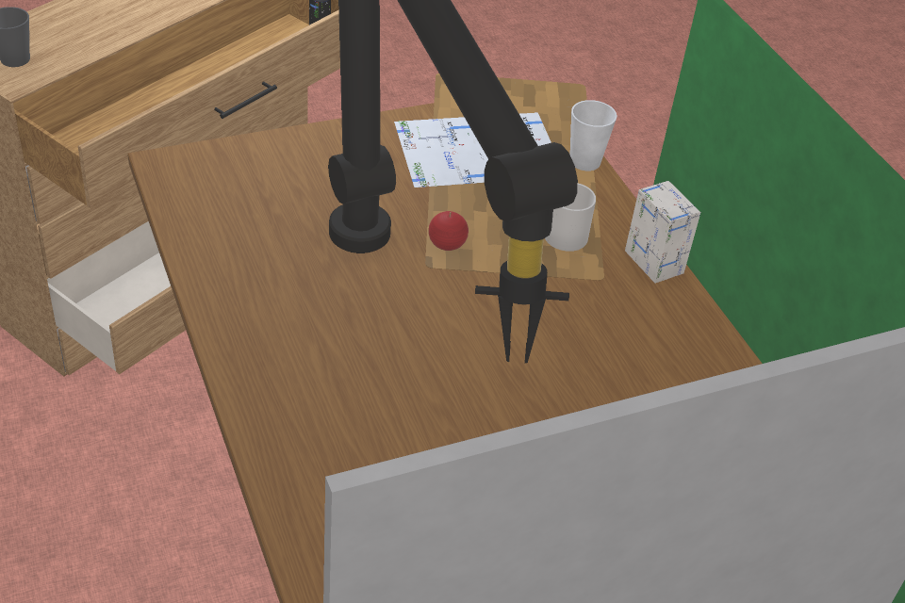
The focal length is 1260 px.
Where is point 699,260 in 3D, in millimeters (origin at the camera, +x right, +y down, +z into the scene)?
(562, -93, 2878)

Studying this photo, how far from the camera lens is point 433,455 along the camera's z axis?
1236 mm

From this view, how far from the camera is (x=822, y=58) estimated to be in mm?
4577

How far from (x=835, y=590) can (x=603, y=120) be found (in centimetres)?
101.5

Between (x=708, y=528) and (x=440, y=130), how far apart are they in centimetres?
119.3

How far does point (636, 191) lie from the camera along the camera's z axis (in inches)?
154.50

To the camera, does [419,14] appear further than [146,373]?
No

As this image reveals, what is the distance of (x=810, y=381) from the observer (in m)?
1.386

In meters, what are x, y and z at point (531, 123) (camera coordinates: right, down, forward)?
(0.158, -0.357, 2.537)

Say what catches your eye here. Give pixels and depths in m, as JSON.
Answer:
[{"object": "mug", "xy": [573, 221], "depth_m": 2.216}]

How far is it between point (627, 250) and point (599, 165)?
0.248m

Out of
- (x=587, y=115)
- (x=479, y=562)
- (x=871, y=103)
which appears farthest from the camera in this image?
(x=871, y=103)

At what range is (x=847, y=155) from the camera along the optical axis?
90.83 inches

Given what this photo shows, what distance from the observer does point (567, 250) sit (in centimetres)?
226.2

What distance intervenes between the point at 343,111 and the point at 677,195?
0.590m

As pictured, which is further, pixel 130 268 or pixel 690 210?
pixel 130 268

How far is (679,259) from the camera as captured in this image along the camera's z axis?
2208 mm

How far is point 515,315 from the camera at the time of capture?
2134 millimetres
